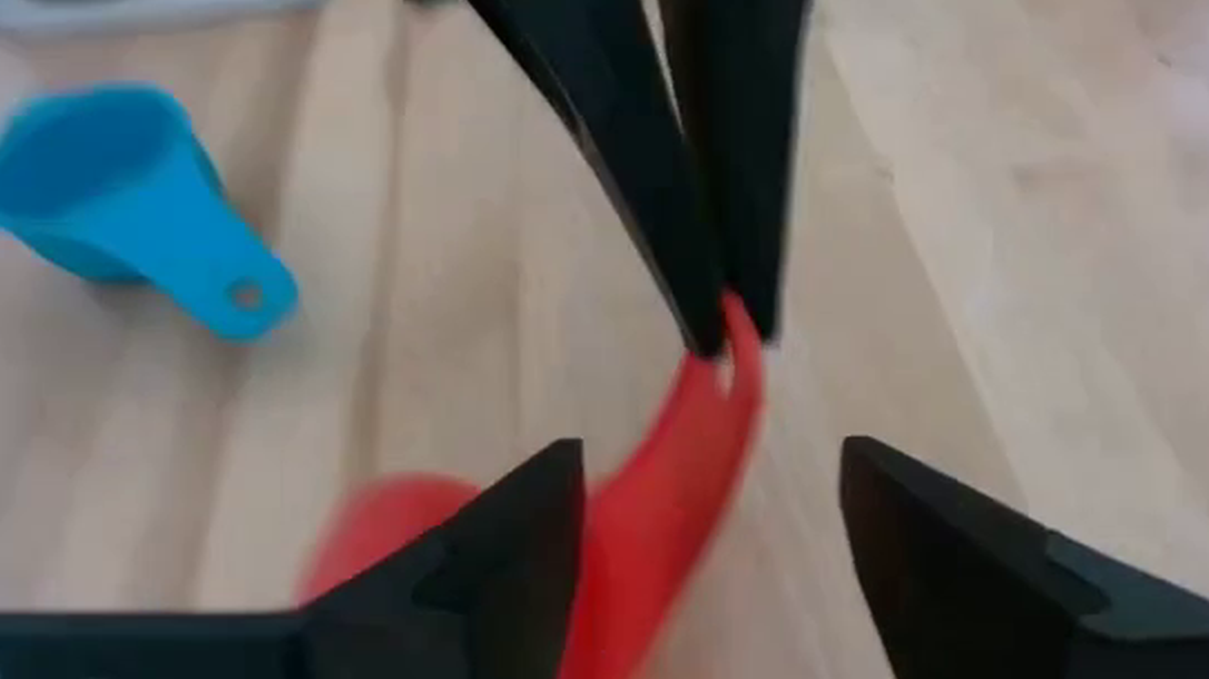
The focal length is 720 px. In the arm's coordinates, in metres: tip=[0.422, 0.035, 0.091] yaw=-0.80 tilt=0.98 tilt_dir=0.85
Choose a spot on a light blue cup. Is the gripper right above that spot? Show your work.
Light blue cup: pixel (94, 179)
Where the gripper would land: (710, 464)
Gap right in the picture ≈ -0.228 m
Gap up in the picture ≈ 0.157 m
Picture right, in the arm's axes = (cos(yaw), sin(yaw)) = (cos(-0.80), sin(-0.80)) = (0.697, -0.717)
Picture up, in the arm's axes = (-sin(yaw), cos(yaw)) = (0.717, 0.697)
Move = gap right × picture right + gap up × picture up = -0.228 × (0.697, -0.717) + 0.157 × (0.717, 0.697) = (-0.046, 0.273) m
Goal = tip + move = (0.422, 0.035) + (-0.046, 0.273) = (0.376, 0.308) m
Length of the move = √((-0.046)² + 0.273²) = 0.277 m
Lined up (within 0.02 m)? 0.277 ≥ 0.02, so no
